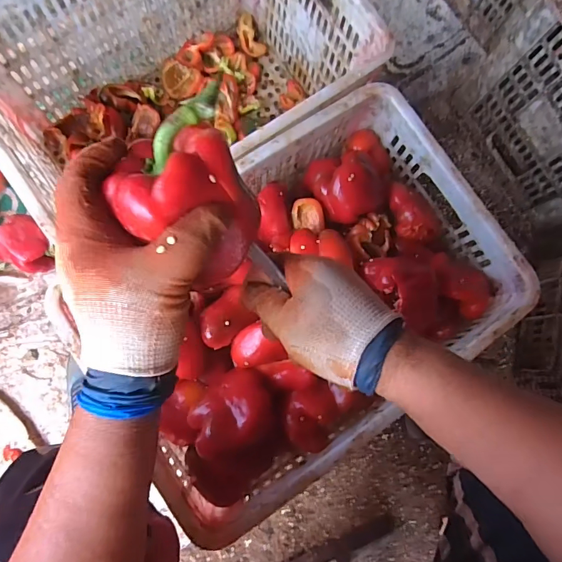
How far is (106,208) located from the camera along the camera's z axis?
0.833 feet

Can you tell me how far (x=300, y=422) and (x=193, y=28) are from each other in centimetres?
73.4

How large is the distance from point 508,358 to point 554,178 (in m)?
0.335

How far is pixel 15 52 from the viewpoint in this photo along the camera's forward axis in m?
0.620

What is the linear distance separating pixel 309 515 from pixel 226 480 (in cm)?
31.5

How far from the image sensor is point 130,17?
2.264 ft

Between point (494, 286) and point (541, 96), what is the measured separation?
1.130ft

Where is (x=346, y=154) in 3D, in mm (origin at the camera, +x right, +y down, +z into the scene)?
(92, -177, 598)

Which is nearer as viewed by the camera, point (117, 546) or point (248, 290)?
point (117, 546)

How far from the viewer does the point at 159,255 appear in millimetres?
237

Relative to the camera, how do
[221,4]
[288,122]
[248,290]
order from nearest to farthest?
[248,290]
[288,122]
[221,4]

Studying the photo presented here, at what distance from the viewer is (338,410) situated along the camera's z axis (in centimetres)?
50.1

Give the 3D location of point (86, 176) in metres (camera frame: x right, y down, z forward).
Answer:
(-0.114, -0.061, 0.250)

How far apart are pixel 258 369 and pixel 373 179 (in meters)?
0.290

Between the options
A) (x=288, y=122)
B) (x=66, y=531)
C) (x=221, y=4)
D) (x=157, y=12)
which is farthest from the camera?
(x=221, y=4)

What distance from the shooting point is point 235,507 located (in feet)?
1.684

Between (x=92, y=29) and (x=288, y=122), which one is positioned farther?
(x=92, y=29)

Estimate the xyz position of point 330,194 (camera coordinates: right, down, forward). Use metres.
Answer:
(0.066, -0.115, 0.568)

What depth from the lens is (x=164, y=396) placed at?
10.67 inches

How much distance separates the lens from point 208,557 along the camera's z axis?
2.371ft

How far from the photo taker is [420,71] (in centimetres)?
89.6

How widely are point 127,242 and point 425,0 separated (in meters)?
0.971

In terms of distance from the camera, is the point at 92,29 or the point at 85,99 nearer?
the point at 92,29
